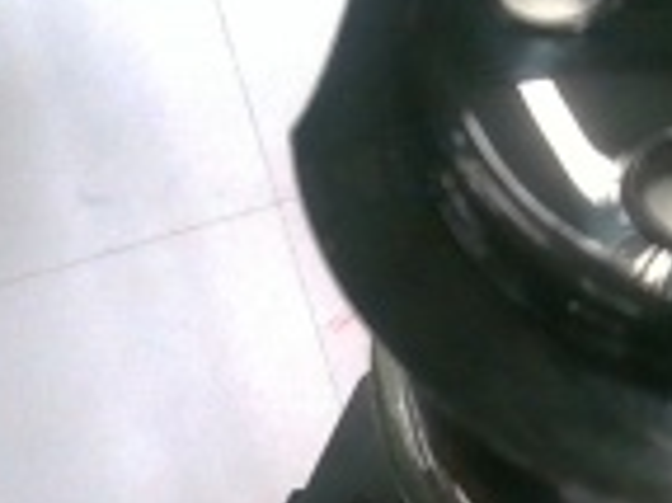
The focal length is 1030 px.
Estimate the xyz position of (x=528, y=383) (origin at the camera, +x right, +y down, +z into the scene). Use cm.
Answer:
(1.0, 0.7, 5.0)

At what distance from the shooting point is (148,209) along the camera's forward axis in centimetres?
29.6

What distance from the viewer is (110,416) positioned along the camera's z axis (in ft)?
0.861

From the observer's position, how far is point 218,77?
31.9cm

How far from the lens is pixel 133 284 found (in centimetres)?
28.3

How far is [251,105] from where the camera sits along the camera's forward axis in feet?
1.020

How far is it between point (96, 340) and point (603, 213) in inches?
9.41

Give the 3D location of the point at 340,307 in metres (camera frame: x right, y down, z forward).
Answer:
(0.002, 0.015, 0.268)

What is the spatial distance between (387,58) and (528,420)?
2.1 centimetres

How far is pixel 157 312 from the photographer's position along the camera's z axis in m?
0.277

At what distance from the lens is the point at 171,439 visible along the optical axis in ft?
0.839

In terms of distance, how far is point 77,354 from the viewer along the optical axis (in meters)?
0.274

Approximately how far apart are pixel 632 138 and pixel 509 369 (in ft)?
0.043

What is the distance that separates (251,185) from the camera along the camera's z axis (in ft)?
0.966

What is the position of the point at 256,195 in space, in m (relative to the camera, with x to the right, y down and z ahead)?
(-0.020, -0.015, 0.293)

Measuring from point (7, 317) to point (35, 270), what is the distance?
0.015m

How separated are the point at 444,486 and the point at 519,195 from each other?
0.030m
